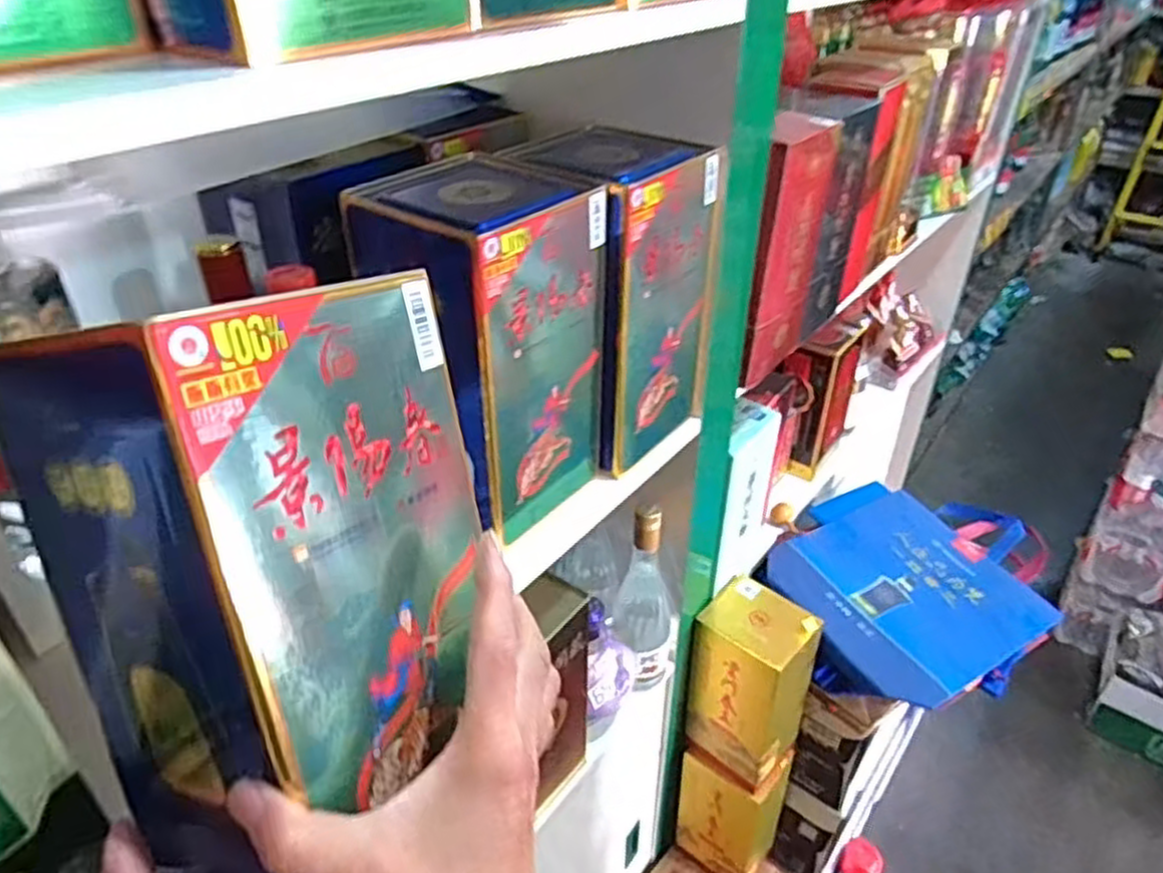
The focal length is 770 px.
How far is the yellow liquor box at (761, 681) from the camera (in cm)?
109.9
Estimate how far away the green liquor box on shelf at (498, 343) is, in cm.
64.6
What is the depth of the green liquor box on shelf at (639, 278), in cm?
73.2
